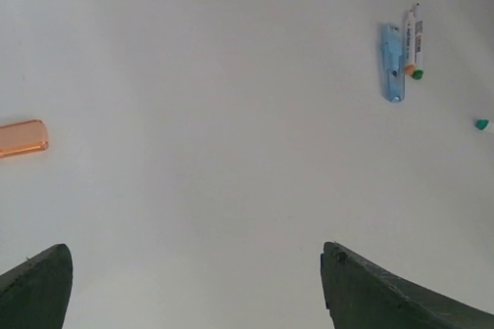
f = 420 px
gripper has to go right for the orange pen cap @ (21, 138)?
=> no
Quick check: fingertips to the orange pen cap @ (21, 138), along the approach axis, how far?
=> 18.2 cm
